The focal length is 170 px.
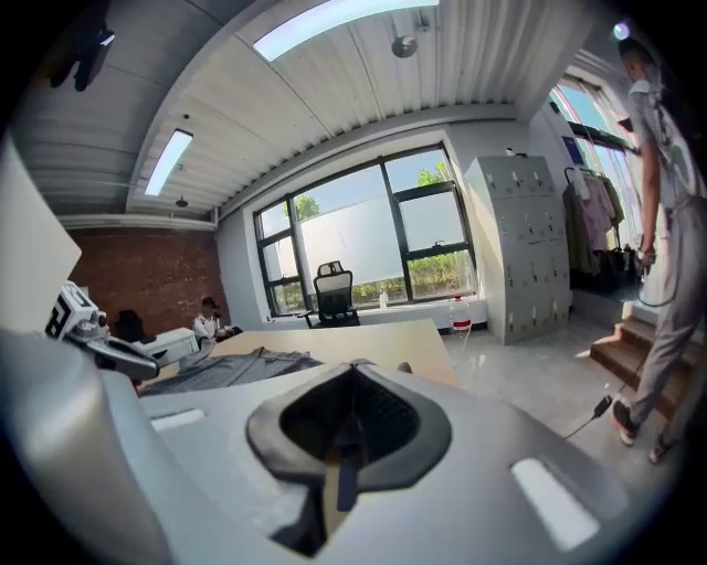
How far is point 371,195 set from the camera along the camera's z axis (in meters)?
2.265

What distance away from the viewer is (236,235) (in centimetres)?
280.8

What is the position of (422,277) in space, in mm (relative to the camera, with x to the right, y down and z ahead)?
(929, -75, 2198)

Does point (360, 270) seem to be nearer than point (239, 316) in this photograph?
Yes

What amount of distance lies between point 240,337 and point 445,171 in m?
2.857

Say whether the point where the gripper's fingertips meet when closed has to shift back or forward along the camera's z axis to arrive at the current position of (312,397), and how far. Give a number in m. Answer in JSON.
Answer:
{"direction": "back", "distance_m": 0.030}

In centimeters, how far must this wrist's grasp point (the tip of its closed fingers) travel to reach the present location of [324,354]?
40.0

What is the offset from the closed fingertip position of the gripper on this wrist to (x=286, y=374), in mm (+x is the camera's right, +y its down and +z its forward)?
(-158, 167, 246)

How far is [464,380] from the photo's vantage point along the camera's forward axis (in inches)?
41.51

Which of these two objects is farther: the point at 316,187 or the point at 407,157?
the point at 316,187

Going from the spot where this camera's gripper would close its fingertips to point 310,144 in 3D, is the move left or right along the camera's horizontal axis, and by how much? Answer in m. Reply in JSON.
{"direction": "left", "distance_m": 0.620}

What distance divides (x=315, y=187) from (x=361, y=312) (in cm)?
216.1

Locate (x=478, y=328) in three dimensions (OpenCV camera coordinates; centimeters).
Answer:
(149.9, 55.1, 170.8)

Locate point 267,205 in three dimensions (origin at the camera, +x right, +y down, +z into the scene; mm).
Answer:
(-1687, -1495, 2826)

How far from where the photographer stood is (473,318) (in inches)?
66.81

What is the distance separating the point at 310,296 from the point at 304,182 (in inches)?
75.44

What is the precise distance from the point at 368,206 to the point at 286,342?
2222 mm

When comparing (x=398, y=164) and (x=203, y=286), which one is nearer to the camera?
(x=398, y=164)

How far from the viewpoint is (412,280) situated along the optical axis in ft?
7.356

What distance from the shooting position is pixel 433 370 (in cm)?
29.7

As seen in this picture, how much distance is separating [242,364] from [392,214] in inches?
89.50

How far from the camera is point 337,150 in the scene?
76.32 inches

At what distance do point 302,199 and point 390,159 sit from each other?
158.5cm

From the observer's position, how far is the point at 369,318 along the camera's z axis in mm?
2163

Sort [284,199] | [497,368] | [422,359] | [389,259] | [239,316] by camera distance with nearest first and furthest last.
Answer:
[422,359]
[497,368]
[389,259]
[284,199]
[239,316]

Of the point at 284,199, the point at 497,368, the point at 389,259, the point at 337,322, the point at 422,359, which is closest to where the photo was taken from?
the point at 422,359

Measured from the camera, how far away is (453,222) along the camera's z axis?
1.958m
